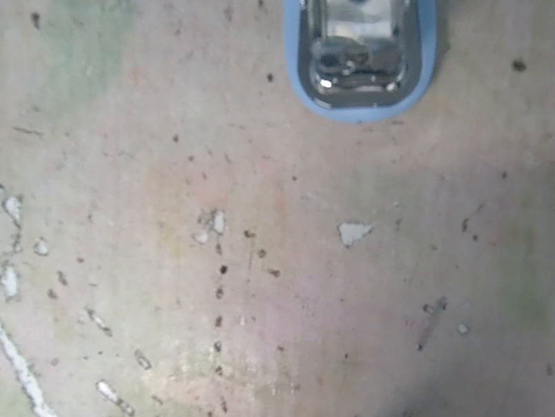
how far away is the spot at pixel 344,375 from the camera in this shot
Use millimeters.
Estimated at 103 millimeters.
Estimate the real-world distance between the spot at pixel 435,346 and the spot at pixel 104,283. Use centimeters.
About 7.7 centimeters, straight-line.
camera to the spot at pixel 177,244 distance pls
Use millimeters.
The spot at pixel 177,244 sits about 110 millimeters away.
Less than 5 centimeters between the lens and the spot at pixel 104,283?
No.
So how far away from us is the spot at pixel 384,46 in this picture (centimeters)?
Looks like 9.5 centimeters.
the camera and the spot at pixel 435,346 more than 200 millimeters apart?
No.
